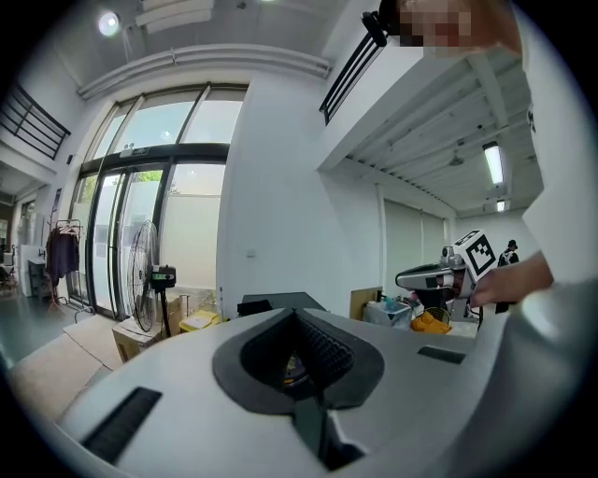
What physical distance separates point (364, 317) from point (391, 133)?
2.42 meters

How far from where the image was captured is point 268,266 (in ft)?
5.01

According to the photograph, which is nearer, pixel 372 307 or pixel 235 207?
pixel 235 207

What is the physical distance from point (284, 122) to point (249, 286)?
88.63 inches

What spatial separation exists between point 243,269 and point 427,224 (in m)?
4.22

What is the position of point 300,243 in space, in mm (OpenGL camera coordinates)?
(46, -50, -1654)

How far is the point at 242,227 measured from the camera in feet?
4.86

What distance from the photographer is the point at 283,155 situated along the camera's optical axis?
167.8 cm

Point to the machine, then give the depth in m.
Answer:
[280,302], 1.051 m

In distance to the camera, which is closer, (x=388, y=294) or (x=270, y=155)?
(x=270, y=155)

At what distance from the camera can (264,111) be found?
1662mm

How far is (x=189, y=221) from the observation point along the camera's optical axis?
159.1 centimetres

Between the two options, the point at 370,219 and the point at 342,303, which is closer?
the point at 342,303

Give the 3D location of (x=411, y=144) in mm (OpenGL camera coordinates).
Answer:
(1453, 1199, -1297)

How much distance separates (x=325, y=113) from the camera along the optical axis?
1.80 metres

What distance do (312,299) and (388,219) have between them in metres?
2.12

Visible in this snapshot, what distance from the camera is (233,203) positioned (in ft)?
4.82

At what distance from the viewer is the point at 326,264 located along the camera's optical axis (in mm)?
1731
